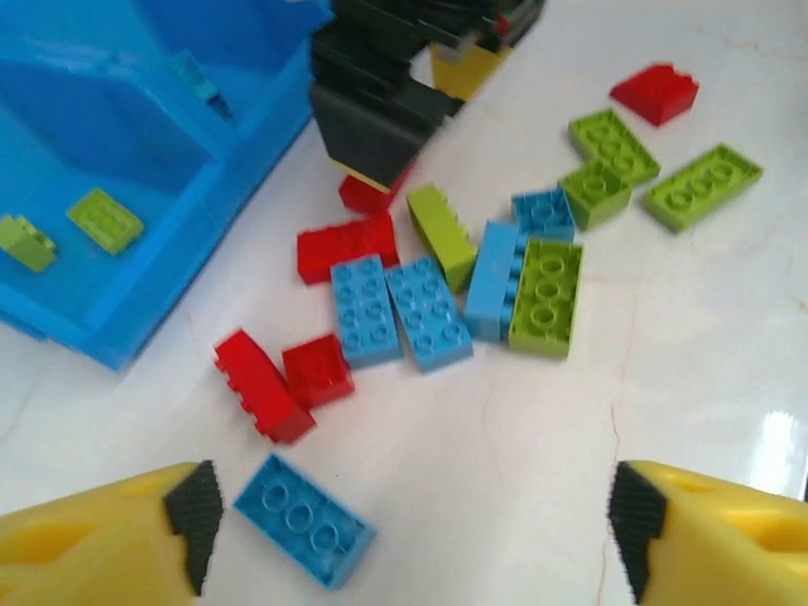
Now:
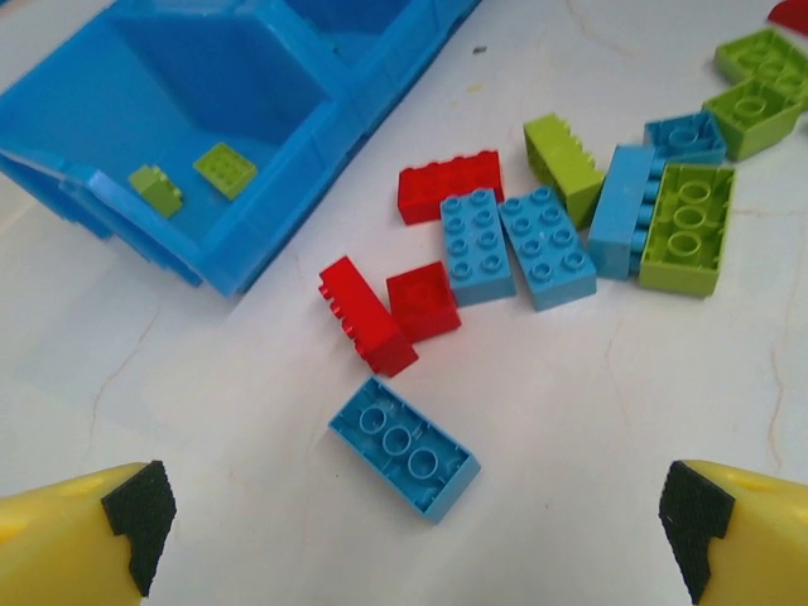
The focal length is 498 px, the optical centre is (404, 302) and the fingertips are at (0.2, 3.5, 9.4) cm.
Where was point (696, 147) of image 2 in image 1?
[553, 222]
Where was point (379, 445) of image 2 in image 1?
[282, 522]
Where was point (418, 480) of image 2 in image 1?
[321, 554]
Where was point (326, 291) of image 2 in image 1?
[222, 365]
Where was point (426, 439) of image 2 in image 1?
[326, 513]
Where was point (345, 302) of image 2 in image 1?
[241, 378]
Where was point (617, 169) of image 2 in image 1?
[488, 245]
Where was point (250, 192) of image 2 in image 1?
[136, 261]
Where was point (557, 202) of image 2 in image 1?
[437, 272]
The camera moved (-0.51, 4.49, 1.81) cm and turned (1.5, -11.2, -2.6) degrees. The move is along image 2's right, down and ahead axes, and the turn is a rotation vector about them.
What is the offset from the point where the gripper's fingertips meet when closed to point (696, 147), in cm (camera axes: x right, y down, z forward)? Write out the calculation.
In image 1: (553, 222)
Lens distortion: small
Corrected for the turn = (553, 222) rotated by (-1.5, 11.2, 2.6) degrees = (670, 239)
Shift in y = 239 − 147 = 92 px
Pixels from centre = 239 − 302 = -63 px
Depth = (focal length × move down − pixels from centre × move ahead) ÷ shift = (498 × 4.49 − (-63) × 1.81) ÷ 92 = (2236.02 − (-114.03)) ÷ 92 = 2350.05 ÷ 92 = 25.5 cm
Right of the camera ≈ 15.1 cm
Down from the camera ≈ -8.0 cm
Offset = (right, down, depth) − fingertips = (15.1, -8.0, 25.5) − (0.2, 3.5, 9.4) = (14.9, -11.5, 16.1) cm
Between the fingers? no
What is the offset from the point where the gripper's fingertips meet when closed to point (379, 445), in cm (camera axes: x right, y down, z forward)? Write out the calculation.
In image 1: (282, 522)
Lens distortion: small
Corrected for the turn = (282, 522) rotated by (-1.5, 11.2, 2.6) degrees = (371, 527)
Shift in y = 527 − 445 = 82 px
Pixels from centre = 527 − 302 = 225 px
Depth = (focal length × move down − pixels from centre × move ahead) ÷ shift = (498 × 4.49 − 225 × 1.81) ÷ 82 = (2236.02 − 407.25) ÷ 82 = 1828.77 ÷ 82 = 22.3 cm
Right of the camera = (x − centre x) × depth ÷ focal length = (379 − 404) × 22.3 ÷ 498 = -1.1 cm
Down from the camera = (y − centre y) × depth ÷ focal length = (445 − 302) × 22.3 ÷ 498 = 6.4 cm
Offset = (right, down, depth) − fingertips = (-1.1, 6.4, 22.3) − (0.2, 3.5, 9.4) = (-1.3, 2.9, 12.9) cm
Between the fingers? no
